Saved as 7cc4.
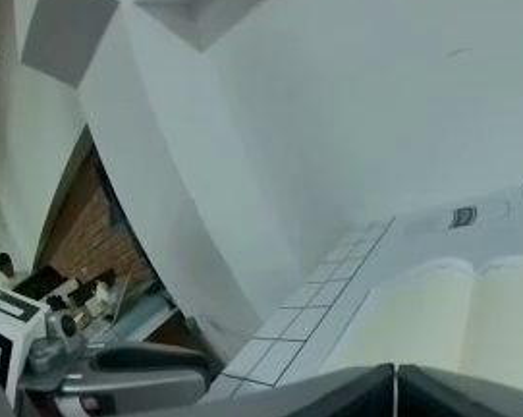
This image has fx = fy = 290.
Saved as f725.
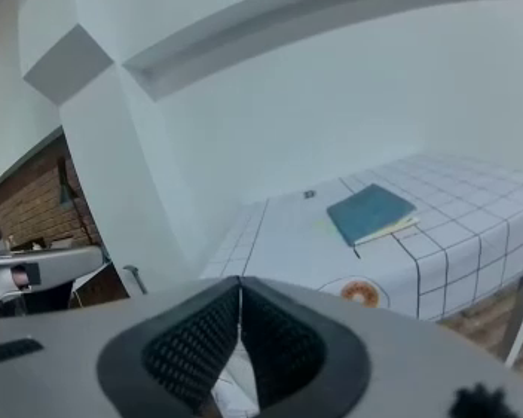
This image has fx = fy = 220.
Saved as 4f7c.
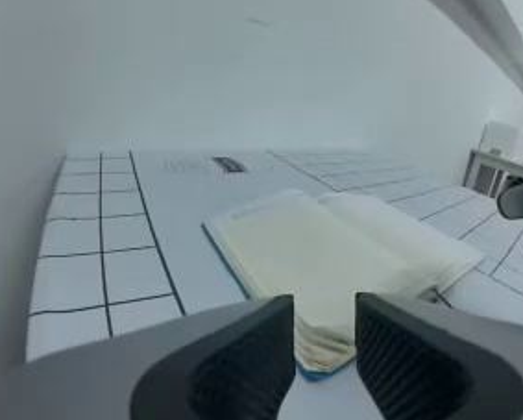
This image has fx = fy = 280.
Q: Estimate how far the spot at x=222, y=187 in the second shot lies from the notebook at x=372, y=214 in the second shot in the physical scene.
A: about 585mm
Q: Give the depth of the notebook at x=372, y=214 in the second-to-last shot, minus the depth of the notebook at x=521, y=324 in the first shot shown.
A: 338mm
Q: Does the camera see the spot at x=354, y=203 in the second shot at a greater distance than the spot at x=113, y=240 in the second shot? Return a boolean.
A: false
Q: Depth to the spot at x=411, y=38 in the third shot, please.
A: about 710mm
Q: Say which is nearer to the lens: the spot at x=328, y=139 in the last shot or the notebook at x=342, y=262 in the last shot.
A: the notebook at x=342, y=262 in the last shot
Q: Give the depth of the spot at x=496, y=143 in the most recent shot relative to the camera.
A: about 1287mm
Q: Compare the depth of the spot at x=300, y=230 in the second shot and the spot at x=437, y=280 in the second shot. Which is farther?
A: the spot at x=300, y=230 in the second shot
